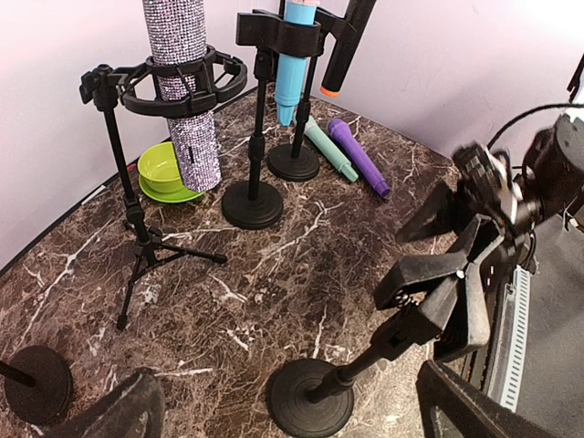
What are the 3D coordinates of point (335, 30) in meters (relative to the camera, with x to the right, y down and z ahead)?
(0.076, -0.285, 0.409)

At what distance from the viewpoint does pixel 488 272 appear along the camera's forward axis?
0.242 metres

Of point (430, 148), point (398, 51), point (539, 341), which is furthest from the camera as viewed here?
point (430, 148)

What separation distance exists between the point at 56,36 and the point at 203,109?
1.249ft

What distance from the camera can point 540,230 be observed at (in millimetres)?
623

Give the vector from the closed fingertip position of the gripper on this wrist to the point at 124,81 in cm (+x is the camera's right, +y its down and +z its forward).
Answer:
(-11.9, -15.5, 10.0)

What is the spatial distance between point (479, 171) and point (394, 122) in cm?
72.2

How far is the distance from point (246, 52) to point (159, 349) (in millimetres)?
750

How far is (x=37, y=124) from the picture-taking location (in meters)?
0.374

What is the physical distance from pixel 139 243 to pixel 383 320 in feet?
1.193

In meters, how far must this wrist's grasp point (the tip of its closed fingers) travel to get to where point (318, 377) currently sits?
0.306

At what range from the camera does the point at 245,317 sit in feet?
1.368

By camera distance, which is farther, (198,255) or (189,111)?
(198,255)

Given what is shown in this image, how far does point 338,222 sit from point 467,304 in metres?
0.450

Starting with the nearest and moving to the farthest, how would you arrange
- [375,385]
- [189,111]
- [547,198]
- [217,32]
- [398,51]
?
[189,111] < [547,198] < [375,385] < [217,32] < [398,51]

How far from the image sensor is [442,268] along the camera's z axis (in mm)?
116

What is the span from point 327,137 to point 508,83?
50.4cm

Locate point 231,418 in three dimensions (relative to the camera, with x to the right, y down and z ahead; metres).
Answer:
(-0.065, 0.240, 0.324)

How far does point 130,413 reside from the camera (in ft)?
0.228

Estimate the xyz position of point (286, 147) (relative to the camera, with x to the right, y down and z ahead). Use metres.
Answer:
(0.003, -0.154, 0.653)

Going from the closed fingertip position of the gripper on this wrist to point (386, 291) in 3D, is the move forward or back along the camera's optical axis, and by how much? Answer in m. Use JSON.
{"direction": "forward", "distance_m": 0.029}

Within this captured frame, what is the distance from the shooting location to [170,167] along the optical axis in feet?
1.855

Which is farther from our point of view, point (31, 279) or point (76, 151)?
point (76, 151)

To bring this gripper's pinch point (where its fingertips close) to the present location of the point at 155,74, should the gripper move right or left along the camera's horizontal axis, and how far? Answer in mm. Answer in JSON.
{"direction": "left", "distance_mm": 91}

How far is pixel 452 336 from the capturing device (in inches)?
4.24

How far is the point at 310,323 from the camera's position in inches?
16.63

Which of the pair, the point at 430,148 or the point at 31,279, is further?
the point at 430,148
